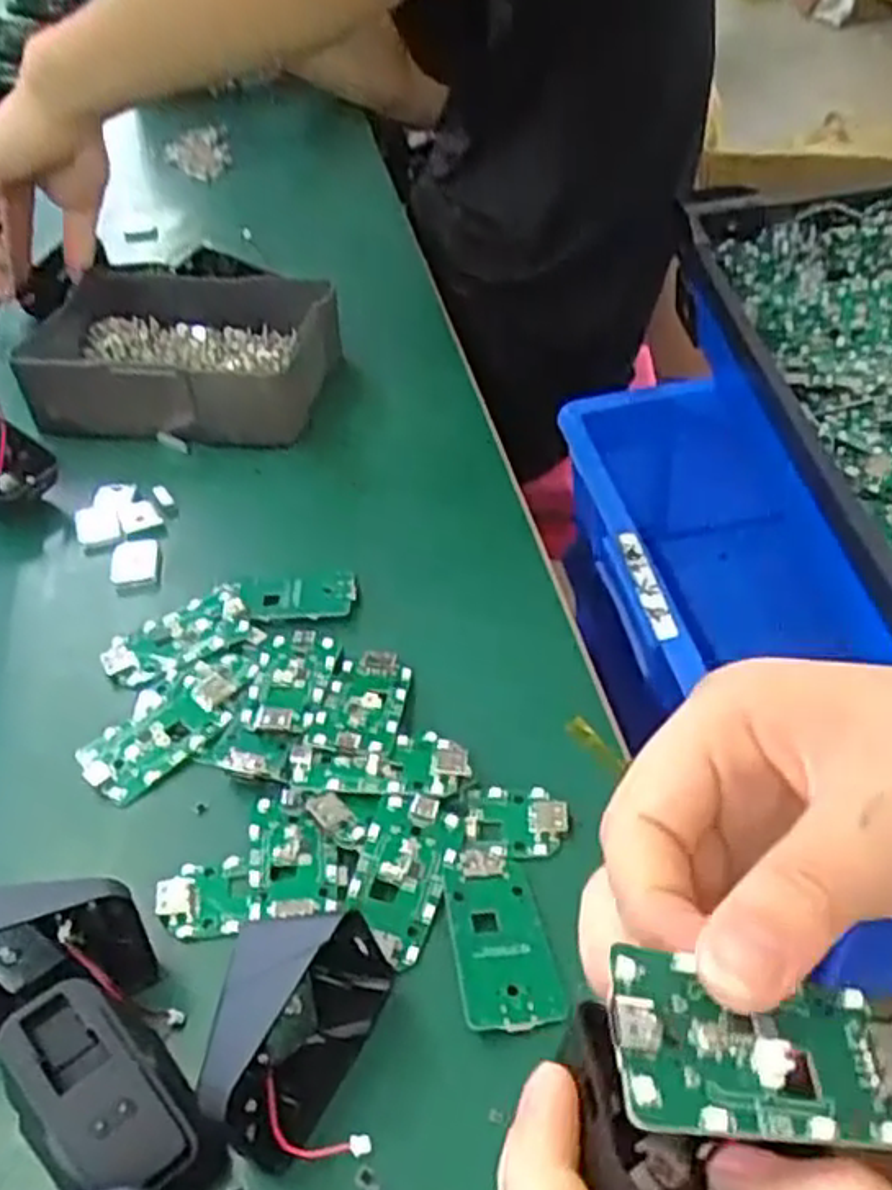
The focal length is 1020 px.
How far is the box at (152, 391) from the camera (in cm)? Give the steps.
Edges: (13, 351), (336, 363)
Physical span ~ 18.8 cm
Span in the image = sqrt((336 - 13)**2 + (363 - 351)**2) = 323 px
Depth = focal length * physical span / span in the image = 1020 * 18.8 / 323 = 59.4 cm
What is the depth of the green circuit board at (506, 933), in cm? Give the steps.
Edges: (485, 853), (519, 1034)
Physical span ~ 6.0 cm
Span in the image = sqrt((519 - 485)**2 + (1034 - 853)**2) = 184 px
Depth = focal length * physical span / span in the image = 1020 * 6.0 / 184 = 33.3 cm
